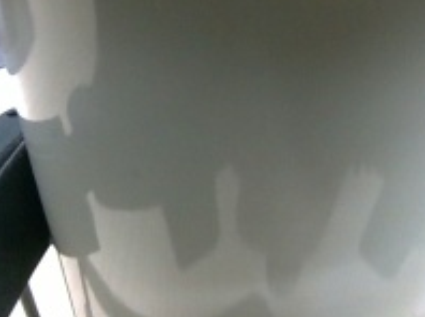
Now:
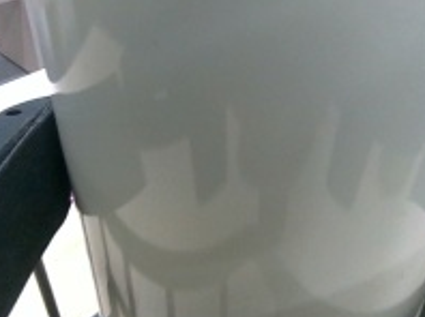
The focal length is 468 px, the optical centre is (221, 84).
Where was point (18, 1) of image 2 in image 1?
out of view
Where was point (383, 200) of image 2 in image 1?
out of view
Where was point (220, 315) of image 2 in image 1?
out of view
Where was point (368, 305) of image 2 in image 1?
out of view
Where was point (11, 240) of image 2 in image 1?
on the gripper
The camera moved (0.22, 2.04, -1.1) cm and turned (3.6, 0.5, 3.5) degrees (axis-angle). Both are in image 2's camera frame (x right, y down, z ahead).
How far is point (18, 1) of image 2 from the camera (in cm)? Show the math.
Same point in image 1: out of view, so can't triangulate
Depth by eye: about 158.6 cm
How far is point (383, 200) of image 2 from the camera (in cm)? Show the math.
Same point in image 1: out of view, so can't triangulate
Depth by eye: about 6.0 cm
